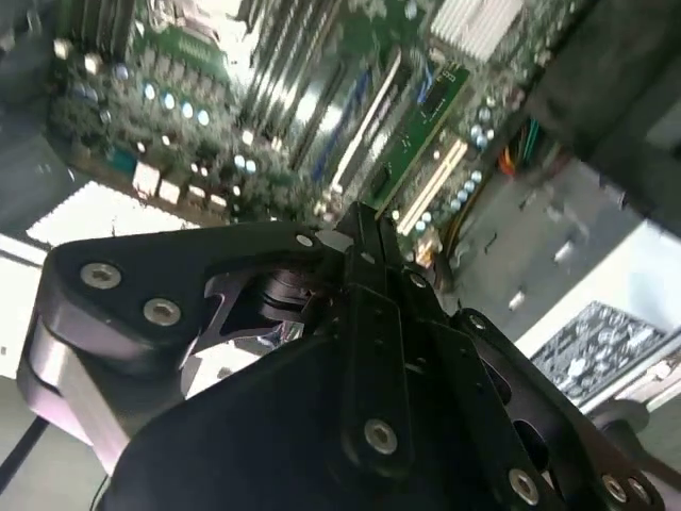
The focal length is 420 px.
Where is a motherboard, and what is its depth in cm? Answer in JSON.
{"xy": [237, 111], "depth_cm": 31.1}
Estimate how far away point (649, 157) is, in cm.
18.0
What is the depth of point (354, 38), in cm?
28.0
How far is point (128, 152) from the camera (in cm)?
33.2
